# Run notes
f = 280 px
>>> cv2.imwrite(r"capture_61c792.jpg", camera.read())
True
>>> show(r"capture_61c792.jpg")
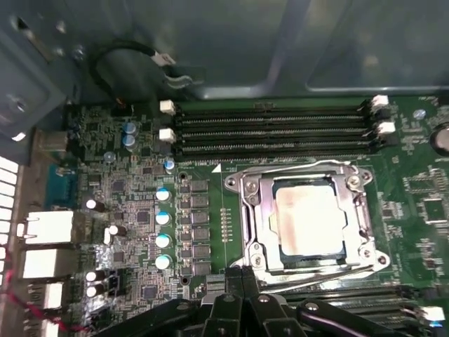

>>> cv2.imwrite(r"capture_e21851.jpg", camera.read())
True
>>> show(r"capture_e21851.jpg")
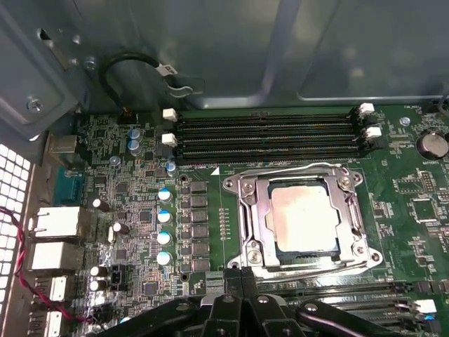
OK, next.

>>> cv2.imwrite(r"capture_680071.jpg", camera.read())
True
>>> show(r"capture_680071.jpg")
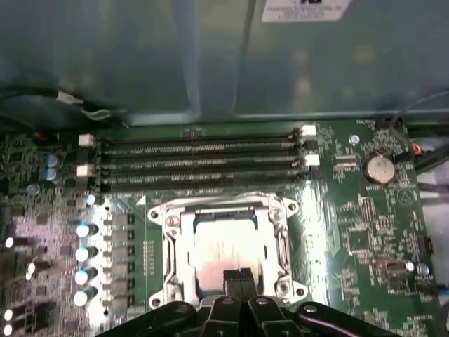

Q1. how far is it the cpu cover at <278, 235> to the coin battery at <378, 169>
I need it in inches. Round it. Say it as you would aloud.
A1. three inches

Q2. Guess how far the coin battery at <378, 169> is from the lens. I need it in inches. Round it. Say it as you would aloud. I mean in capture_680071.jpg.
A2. eight inches

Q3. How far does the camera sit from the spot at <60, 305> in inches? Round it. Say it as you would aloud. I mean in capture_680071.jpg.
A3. seven inches

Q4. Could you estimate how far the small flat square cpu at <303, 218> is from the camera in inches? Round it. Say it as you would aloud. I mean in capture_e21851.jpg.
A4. seven inches

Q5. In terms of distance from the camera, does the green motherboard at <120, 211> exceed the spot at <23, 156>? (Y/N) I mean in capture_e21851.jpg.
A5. Y

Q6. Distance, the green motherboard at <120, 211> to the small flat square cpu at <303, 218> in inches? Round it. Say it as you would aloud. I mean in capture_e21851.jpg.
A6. five inches

